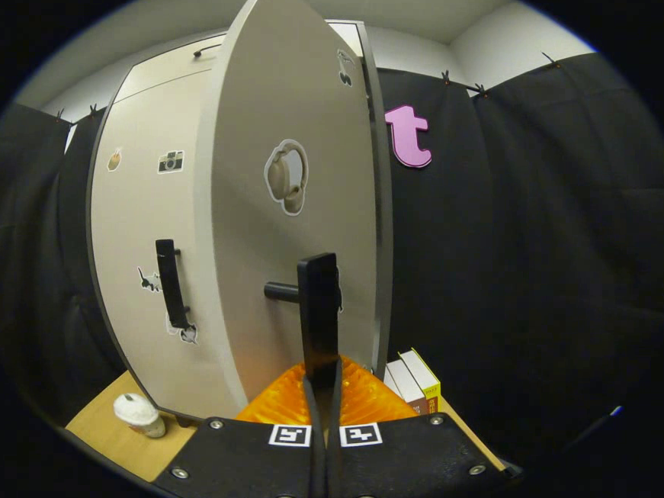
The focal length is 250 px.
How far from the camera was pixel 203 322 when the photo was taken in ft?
0.516

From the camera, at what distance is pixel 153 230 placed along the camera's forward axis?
14.6 cm

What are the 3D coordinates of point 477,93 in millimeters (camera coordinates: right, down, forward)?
(377, -445, 415)

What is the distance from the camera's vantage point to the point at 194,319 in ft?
0.512

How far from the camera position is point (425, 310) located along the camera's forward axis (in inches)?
17.47

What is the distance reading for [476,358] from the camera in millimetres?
460

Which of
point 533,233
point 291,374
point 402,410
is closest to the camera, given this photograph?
point 402,410

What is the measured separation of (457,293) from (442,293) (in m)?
0.039

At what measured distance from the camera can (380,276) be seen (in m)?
0.167

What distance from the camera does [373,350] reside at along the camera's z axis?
0.569ft

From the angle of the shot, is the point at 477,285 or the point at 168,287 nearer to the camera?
the point at 168,287

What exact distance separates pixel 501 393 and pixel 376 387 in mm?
630

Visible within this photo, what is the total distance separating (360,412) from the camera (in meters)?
0.075

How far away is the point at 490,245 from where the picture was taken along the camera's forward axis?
444 millimetres

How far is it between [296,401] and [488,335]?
0.541 m

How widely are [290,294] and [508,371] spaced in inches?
23.71

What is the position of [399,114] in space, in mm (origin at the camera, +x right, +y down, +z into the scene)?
(133, -294, 392)

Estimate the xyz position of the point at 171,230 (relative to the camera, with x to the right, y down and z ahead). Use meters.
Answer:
(-0.113, -0.015, 0.146)

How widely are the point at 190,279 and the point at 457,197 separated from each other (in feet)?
1.520

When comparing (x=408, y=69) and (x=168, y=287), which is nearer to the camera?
(x=168, y=287)

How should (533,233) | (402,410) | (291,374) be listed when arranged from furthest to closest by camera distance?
(533,233) → (291,374) → (402,410)

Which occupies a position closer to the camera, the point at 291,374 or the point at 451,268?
the point at 291,374

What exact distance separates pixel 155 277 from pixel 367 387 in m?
0.167
